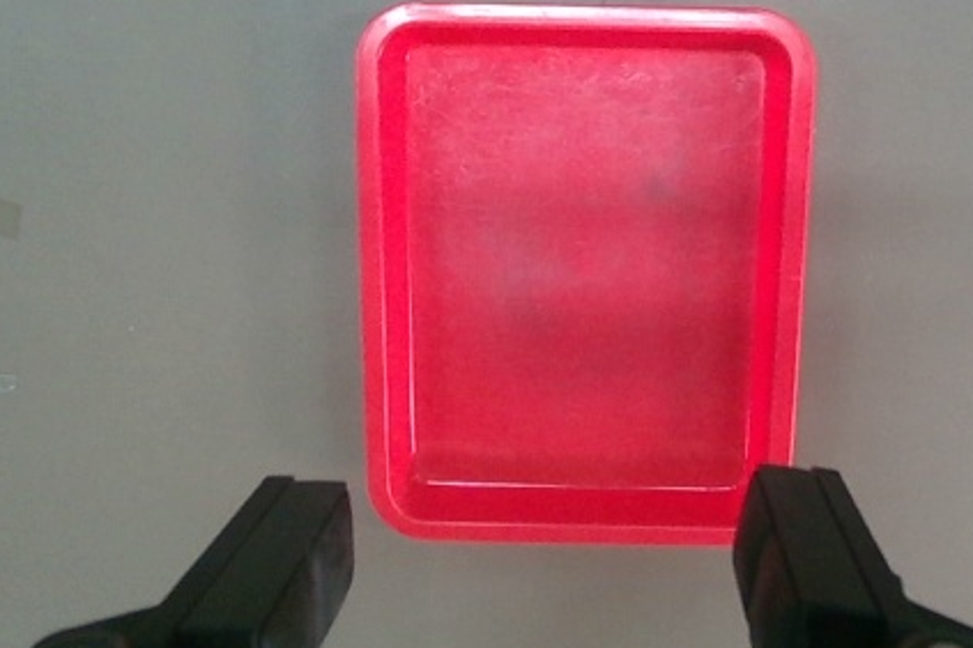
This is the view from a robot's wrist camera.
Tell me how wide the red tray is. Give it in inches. Around 10.4 in.
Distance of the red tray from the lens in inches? Around 21.7 in.
